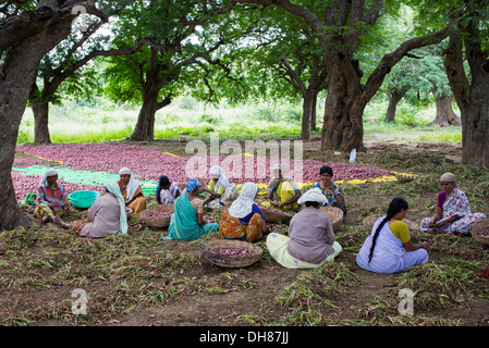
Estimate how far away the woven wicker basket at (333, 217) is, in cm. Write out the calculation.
Endpoints: (323, 206), (338, 228)
Real size ~ 35.1 cm
Size in the image = sqrt((338 - 323)**2 + (228 - 206)**2) = 27 px
Focal length ~ 410 px
Distance = focal length * real size / size in the image = 410 * 35.1 / 27 = 533.0 cm
